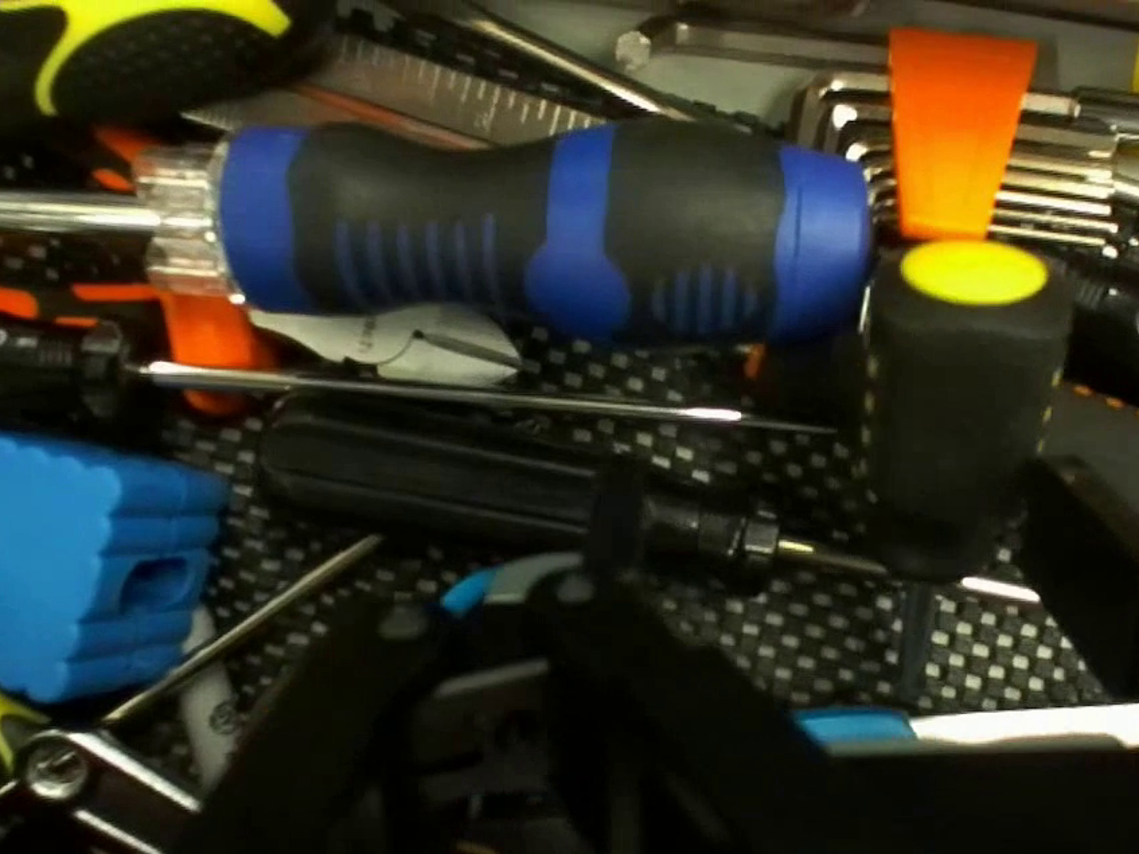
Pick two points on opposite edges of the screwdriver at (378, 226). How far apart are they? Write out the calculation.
True size: about 3.8 cm
Edges: (378, 129), (378, 311)
Size in the image = 311 - 129 = 182 px
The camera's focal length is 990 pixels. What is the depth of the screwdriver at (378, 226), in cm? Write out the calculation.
Depth = focal length * true size / size in the image = 990 * 3.8 / 182 = 20.7 cm
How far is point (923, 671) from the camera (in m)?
0.26
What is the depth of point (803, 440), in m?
0.26
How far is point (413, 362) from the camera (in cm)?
24.7
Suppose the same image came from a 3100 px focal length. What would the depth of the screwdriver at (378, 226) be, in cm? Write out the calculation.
Depth = focal length * true size / size in the image = 3100 * 3.8 / 182 = 64.7 cm
